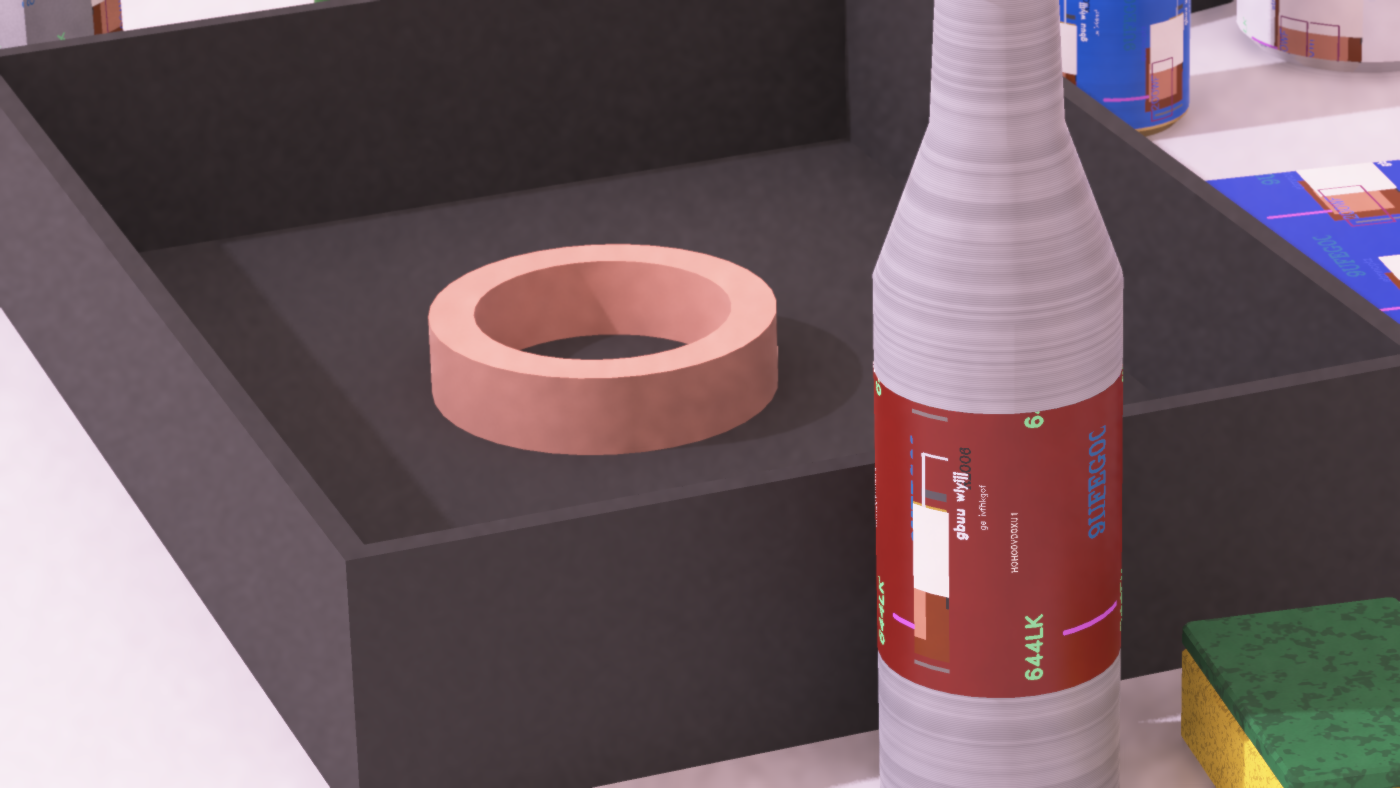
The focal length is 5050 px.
What is the depth value of the point at (350,408)? Use cm. Round it. Return JSON.
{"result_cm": 148}
Depth reading at the point at (1069,536)? Use cm. Round it. Return JSON.
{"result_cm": 121}
Tell me the distance from the viewpoint to the point at (1146,276). Use cm. Round it. Return JSON.
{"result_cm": 147}
In this picture, how far from the camera is the point at (578,57)? Use cm. Round it. Return JSON.
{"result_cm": 163}
Depth reading at the point at (201,306)? Use cm. Round it. Return JSON.
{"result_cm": 156}
Tell me the distance from the camera to the point at (817,643). Use cm. Round it. Return JSON.
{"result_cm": 128}
What's the spatial distance between the point at (201,306) and the point at (817,643)? Use cm. Round it. Return JSON.
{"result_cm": 35}
Estimate depth: the point at (616,59). Use cm. Round it. Return JSON.
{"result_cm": 164}
